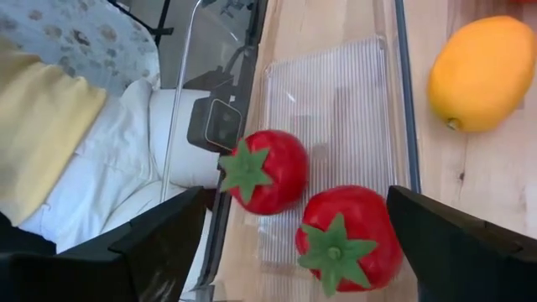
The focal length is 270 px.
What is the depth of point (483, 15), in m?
0.206
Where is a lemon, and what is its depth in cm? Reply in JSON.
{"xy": [482, 71], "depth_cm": 15.6}
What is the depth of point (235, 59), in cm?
29.5
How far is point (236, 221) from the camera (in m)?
0.271
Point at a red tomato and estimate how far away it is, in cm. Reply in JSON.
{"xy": [265, 166], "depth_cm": 19.5}
